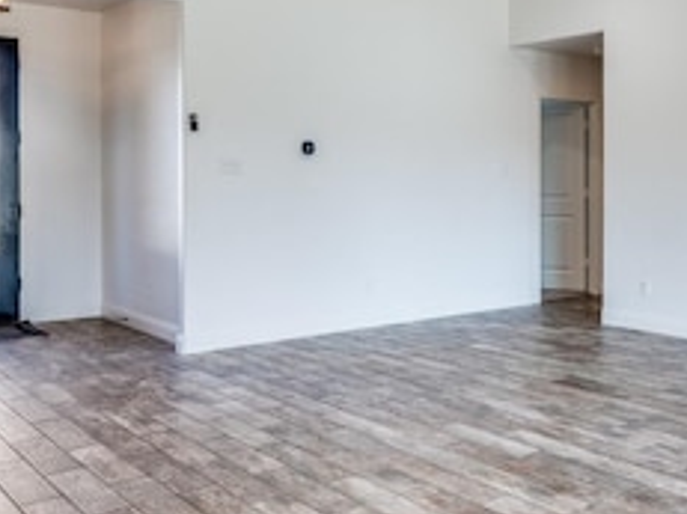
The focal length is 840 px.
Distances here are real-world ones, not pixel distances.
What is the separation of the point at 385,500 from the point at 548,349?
297 cm

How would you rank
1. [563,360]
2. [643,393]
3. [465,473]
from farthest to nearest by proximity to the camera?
[563,360]
[643,393]
[465,473]

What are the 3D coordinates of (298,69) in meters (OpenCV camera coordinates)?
(-0.30, -1.50, 6.82)

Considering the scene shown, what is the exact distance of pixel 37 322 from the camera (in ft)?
26.6

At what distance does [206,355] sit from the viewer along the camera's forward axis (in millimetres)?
6473

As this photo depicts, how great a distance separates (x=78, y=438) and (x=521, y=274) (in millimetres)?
4639

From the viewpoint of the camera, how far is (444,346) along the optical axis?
21.1 feet

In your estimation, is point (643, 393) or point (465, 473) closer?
point (465, 473)

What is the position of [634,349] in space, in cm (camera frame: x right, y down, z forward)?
(218, 70, 605)

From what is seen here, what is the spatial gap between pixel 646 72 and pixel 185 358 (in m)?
4.16

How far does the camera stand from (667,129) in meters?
6.36

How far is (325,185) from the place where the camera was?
23.1 ft

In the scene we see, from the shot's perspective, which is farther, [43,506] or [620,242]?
[620,242]

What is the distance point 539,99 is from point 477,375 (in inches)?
145

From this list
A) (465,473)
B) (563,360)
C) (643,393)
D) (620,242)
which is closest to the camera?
(465,473)

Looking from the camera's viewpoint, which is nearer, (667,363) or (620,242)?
(667,363)

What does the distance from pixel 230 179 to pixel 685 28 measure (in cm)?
371

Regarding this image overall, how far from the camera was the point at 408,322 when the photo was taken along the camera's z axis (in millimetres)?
7422

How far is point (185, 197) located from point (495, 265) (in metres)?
3.01

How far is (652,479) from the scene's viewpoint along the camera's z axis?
3526 mm

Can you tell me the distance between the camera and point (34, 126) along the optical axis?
7.99m

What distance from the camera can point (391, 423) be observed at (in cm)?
460

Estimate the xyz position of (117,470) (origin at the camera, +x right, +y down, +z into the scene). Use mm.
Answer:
(-931, 924, 4141)
